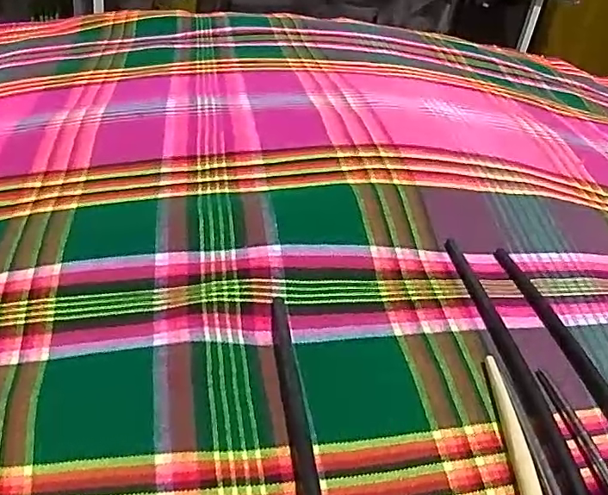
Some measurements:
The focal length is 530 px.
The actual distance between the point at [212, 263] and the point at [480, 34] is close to 157 cm.
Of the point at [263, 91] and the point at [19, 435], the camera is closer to the point at [19, 435].
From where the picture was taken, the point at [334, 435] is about 14 cm away.
